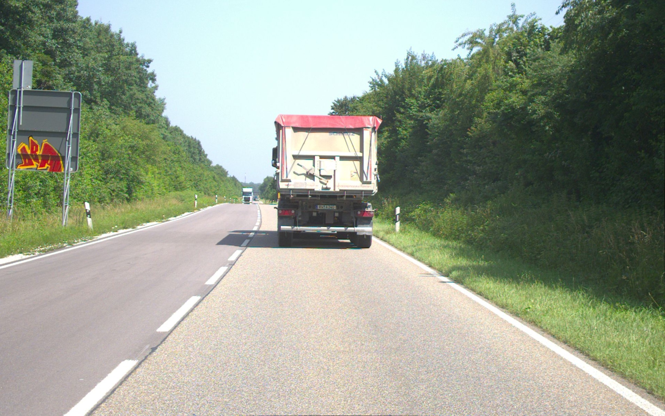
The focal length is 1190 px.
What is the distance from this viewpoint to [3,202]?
3662cm

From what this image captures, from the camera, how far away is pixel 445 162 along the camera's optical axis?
2247 inches

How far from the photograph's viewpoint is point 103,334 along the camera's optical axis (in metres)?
12.2

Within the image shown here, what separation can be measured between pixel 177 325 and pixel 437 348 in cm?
321

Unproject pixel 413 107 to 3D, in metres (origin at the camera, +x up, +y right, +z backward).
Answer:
(5.91, 5.14, -73.56)

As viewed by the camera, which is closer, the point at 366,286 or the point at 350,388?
the point at 350,388

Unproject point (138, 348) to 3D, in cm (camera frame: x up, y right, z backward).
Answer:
(-136, -182, -1124)

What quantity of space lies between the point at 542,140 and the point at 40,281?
73.7 ft

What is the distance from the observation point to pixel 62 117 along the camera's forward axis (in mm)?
37421

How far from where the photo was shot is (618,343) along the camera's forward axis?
11.1 metres

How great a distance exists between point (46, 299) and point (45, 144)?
22.6m

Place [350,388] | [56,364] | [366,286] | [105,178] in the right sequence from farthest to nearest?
[105,178]
[366,286]
[56,364]
[350,388]

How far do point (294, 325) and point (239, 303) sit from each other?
8.00ft

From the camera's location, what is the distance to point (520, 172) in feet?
137

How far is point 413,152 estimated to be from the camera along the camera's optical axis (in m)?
70.6

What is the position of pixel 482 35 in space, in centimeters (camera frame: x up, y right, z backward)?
(670, 613, -4771)

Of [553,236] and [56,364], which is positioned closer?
[56,364]

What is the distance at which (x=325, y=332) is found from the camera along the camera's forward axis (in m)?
12.6

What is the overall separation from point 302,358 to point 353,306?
4819 millimetres

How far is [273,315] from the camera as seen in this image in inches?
560

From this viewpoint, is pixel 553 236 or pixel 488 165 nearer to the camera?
pixel 553 236

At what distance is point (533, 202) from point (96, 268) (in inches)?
611

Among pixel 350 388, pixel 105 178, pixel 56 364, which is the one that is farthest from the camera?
pixel 105 178
